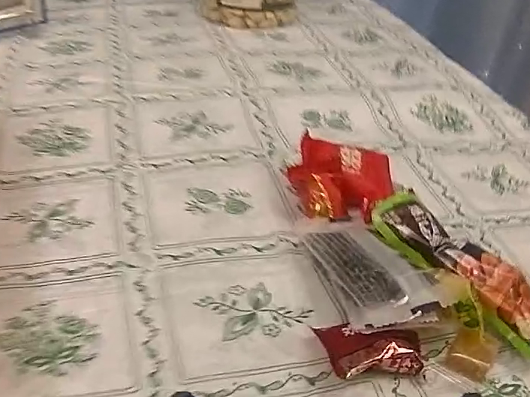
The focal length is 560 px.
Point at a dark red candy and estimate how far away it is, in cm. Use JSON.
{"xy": [371, 351], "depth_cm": 23.5}
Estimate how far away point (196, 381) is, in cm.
22.4
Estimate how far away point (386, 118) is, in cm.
42.5
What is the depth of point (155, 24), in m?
0.510
